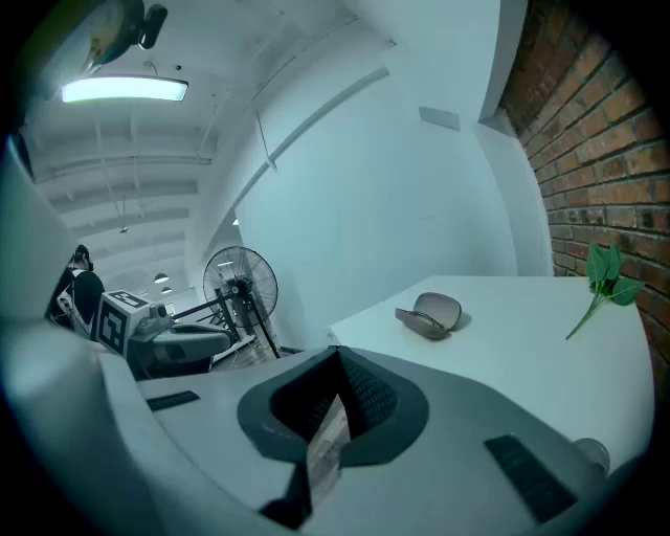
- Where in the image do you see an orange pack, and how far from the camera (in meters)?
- no orange pack in view
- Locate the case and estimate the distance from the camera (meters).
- <432, 313>, 0.380 meters
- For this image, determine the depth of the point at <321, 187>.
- roughly 1.115 meters
